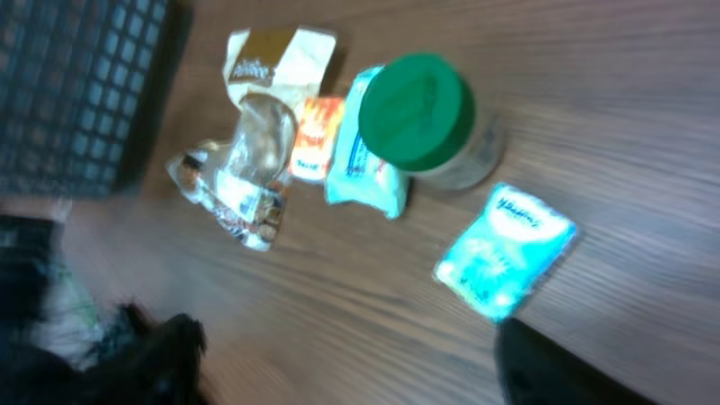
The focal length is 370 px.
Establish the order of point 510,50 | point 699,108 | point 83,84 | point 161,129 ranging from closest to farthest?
point 699,108, point 510,50, point 83,84, point 161,129

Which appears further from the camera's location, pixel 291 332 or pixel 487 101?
pixel 291 332

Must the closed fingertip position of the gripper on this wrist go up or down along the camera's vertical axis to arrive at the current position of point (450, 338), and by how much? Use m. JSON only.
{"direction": "down", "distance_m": 0.060}

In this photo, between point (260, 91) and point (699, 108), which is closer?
point (699, 108)

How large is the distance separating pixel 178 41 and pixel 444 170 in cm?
53.2

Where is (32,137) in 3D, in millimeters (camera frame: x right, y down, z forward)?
(-407, -79, 453)

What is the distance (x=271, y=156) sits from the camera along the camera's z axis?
360 millimetres

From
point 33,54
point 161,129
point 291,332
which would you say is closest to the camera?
point 291,332

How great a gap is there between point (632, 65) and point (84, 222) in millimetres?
858

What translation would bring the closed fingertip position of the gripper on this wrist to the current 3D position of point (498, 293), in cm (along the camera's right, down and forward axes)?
(8.3, 1.9, 11.7)

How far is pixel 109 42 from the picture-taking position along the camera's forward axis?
1.599ft

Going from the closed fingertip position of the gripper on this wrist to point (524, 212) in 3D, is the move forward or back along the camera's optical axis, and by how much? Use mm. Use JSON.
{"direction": "forward", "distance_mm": 116}

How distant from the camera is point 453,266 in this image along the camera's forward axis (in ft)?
0.747

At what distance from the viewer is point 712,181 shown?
0.612 feet

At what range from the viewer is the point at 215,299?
41.6 cm

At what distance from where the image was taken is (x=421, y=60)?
205 mm

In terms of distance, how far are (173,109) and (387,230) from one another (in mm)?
432

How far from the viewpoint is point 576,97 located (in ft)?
0.757

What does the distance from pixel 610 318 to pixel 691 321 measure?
3.4cm

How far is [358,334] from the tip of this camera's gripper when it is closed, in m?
0.214

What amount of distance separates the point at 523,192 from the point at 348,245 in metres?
0.147

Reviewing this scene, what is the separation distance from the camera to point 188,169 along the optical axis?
1.290ft

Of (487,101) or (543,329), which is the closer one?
(543,329)

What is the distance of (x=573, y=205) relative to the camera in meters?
0.222

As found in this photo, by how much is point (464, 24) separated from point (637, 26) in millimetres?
115

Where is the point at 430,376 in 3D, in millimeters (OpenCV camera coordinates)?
(51, 123, 255)

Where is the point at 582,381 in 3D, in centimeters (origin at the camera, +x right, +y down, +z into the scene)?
(3.9, 3.1, 6.2)
